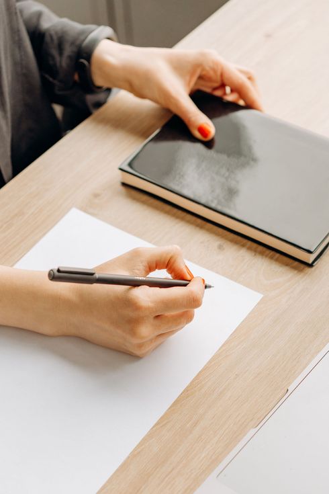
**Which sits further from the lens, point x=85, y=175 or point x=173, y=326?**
point x=85, y=175

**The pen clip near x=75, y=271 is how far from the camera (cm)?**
70.9

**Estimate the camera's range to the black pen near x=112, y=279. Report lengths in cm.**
74.0

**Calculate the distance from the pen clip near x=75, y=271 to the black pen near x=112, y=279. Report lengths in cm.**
4.3

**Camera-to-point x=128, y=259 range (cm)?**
79.3

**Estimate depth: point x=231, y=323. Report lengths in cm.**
80.1

